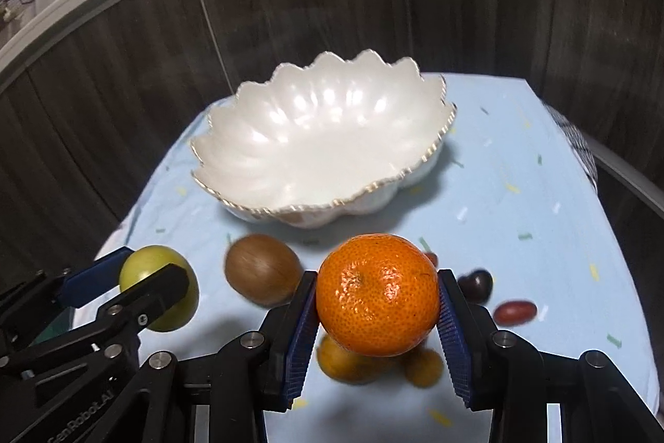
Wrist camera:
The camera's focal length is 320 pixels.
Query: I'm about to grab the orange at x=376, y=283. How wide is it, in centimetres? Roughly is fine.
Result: approximately 4 centimetres
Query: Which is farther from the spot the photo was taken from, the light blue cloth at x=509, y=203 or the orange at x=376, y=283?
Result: the light blue cloth
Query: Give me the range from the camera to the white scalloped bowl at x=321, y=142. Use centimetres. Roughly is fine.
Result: approximately 38 centimetres
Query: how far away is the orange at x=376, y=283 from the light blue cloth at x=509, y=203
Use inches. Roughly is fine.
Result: approximately 9 inches
